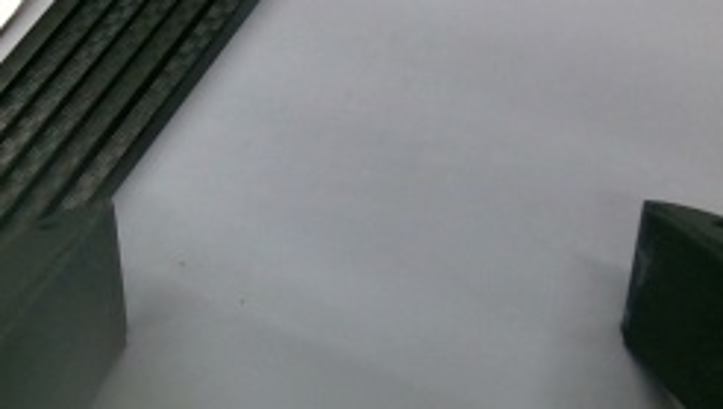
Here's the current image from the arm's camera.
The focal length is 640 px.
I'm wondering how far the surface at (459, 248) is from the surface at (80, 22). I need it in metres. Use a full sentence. In the real scene, the surface at (80, 22) and the surface at (459, 248) are separated by 0.085 metres, point to point.
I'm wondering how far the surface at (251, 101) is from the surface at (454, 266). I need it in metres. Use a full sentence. In the real scene, the surface at (454, 266) and the surface at (251, 101) are separated by 0.049 metres, point to point.
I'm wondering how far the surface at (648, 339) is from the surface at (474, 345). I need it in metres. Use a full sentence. In the real scene, the surface at (474, 345) and the surface at (648, 339) are separated by 0.025 metres, point to point.
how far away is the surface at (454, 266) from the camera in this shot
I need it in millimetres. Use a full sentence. Relative to the camera, the surface at (454, 266) sits at a depth of 108 millimetres.
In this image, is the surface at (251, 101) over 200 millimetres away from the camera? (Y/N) N
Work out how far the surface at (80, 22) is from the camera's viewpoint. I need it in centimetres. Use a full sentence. The z-distance from the camera to the surface at (80, 22) is 12.1 centimetres.
